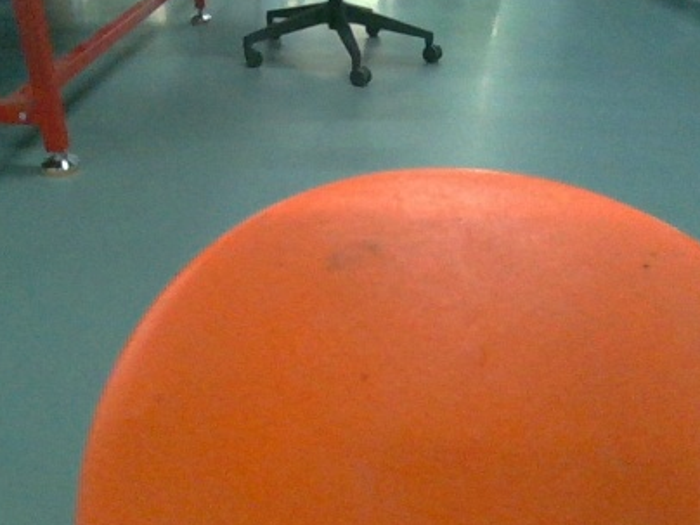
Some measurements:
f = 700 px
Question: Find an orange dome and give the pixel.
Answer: column 491, row 421

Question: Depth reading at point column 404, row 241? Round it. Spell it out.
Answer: nine centimetres

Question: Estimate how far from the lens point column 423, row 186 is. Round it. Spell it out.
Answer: nine centimetres

